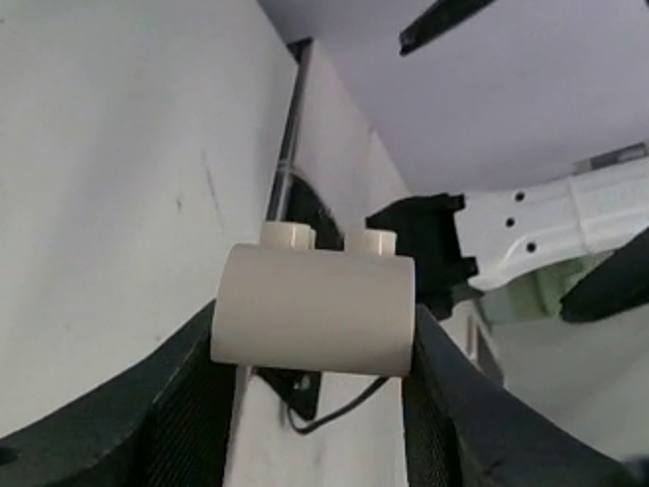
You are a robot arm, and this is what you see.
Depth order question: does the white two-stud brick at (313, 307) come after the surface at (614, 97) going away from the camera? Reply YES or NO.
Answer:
NO
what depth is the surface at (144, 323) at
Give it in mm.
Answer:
About 445mm
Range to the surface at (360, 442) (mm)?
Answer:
About 663mm
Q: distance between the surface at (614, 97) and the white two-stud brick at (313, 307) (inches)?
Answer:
About 29.7in
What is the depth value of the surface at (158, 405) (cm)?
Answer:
About 9.3cm
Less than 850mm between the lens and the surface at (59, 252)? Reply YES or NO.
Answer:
YES
